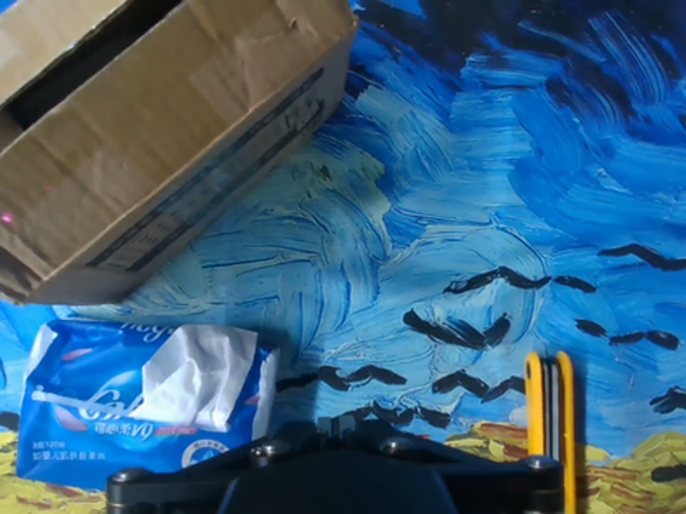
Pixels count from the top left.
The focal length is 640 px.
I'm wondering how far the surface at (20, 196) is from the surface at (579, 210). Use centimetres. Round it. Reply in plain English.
The Euclidean distance from the surface at (579, 210) to the surface at (20, 196) measures 34 centimetres.
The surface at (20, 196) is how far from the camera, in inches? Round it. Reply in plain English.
From where the picture was taken, the surface at (20, 196) is about 11 inches away.
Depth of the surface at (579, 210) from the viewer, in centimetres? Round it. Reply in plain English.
Along the camera's viewing axis, the surface at (579, 210) is 43 centimetres out.
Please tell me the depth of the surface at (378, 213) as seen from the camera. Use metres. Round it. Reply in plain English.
In camera coordinates, the surface at (378, 213) has a depth of 0.43 metres.
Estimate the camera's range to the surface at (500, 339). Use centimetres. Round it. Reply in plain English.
The camera sees the surface at (500, 339) at a depth of 43 centimetres.
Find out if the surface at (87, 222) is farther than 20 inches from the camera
No
